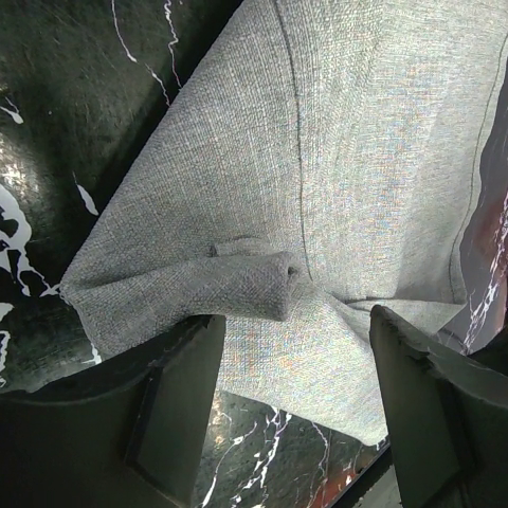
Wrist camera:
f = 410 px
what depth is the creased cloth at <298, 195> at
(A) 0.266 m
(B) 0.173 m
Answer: (B) 0.173 m
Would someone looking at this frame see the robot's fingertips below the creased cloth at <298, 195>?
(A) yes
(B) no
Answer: (A) yes
